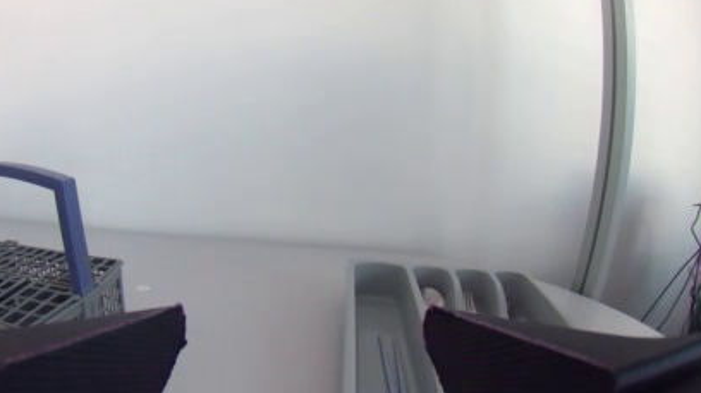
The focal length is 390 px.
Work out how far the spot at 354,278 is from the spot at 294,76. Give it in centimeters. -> ~43.6 centimeters
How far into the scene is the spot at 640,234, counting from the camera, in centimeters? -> ~92.4 centimeters
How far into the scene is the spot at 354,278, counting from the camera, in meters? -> ~0.511 meters
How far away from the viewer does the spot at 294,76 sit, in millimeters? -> ~746 millimeters
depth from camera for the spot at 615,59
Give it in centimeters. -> ~57.5 centimeters
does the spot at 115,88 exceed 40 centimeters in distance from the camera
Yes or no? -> Yes
